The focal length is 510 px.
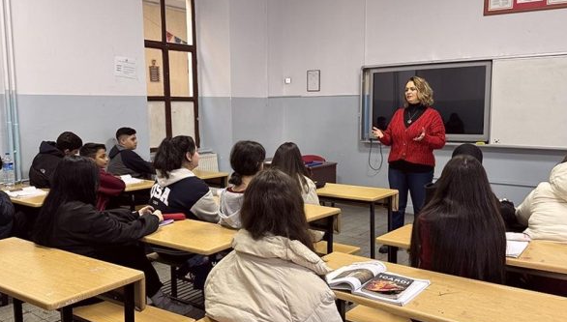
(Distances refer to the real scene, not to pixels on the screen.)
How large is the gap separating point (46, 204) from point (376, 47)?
4986 millimetres

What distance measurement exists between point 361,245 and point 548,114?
2403 mm

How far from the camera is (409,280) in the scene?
1844 mm

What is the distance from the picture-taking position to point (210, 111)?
22.8ft

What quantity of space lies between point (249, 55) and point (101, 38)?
93.1 inches

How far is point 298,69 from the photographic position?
284 inches

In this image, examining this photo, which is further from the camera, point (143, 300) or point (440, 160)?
point (440, 160)

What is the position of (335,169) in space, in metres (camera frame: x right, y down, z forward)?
(0.70, 0.12, 6.88)

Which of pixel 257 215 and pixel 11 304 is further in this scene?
pixel 11 304

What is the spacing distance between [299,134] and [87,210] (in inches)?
206

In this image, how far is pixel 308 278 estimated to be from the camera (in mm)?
1588

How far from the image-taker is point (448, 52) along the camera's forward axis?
5953mm

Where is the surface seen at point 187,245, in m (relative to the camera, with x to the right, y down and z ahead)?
(-0.45, 0.40, 2.36)

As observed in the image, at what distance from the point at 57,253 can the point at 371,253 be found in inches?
104

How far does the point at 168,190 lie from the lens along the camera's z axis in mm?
2980

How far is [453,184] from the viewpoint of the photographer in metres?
1.97

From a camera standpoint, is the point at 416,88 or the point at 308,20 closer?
the point at 416,88

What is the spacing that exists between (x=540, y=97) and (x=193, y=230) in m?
4.26

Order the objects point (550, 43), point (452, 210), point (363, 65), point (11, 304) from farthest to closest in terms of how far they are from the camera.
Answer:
point (363, 65) → point (550, 43) → point (11, 304) → point (452, 210)

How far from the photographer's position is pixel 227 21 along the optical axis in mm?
6663

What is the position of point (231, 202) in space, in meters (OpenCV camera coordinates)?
(-0.29, 0.23, 2.78)

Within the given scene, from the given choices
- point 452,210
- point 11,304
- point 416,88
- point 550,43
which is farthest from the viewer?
point 550,43

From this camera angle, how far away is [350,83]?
22.1 feet
